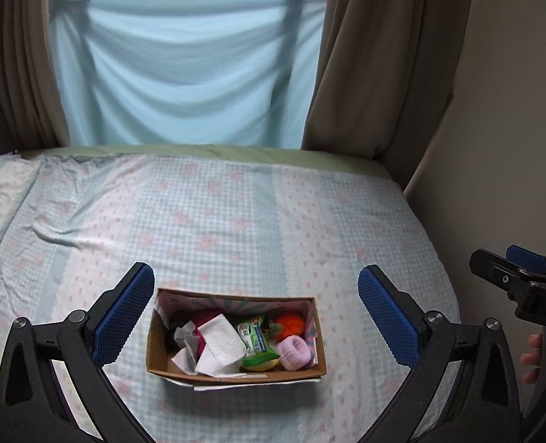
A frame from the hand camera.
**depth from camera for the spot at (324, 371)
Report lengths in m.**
About 0.379 m.

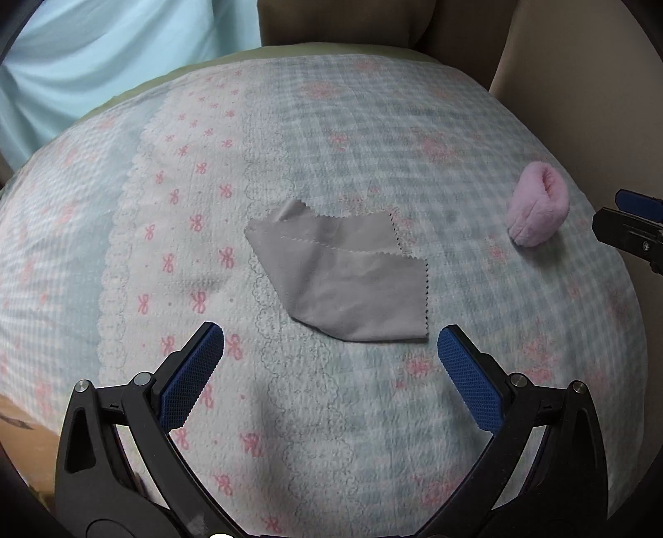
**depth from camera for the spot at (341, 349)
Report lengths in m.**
About 0.138 m.

